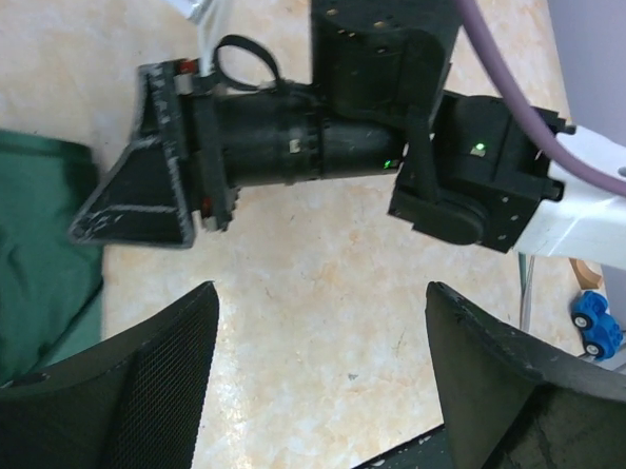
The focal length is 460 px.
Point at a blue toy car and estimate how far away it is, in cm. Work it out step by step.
Location: (595, 324)
Opposite edges: (582, 295), (611, 356)
Span in pixels = √((611 − 582)² + (356 − 295)²) = 68 px
Actual span ≈ 9.5 cm
Depth = focal length × actual span ÷ span in pixels = 460 × 9.5 ÷ 68 = 64.3 cm
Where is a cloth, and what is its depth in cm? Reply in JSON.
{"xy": [18, 303], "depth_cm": 26.5}
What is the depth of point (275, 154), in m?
0.253
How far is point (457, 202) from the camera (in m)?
0.240
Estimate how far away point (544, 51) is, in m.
0.748
